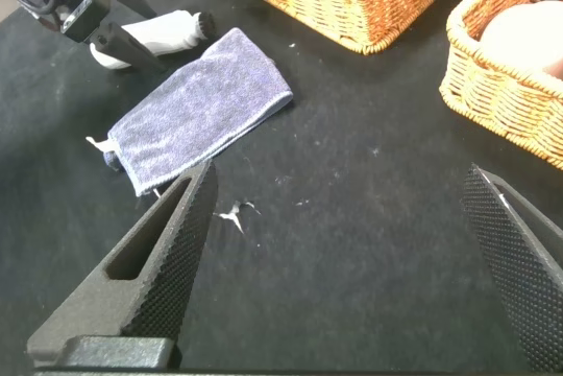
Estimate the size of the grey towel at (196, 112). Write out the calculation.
True size: about 16.9 cm
Edges: (123, 166), (268, 60)
Size in the image = sqrt((268 - 123)^2 + (166 - 60)^2) = 180 px
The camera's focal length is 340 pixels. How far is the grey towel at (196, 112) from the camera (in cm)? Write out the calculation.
Depth = focal length * true size / size in the image = 340 * 16.9 / 180 = 31.9 cm
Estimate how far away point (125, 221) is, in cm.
31.4
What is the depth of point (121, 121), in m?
0.337
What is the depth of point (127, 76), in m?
0.403
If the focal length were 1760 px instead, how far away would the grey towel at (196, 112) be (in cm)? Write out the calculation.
Depth = focal length * true size / size in the image = 1760 * 16.9 / 180 = 165.2 cm
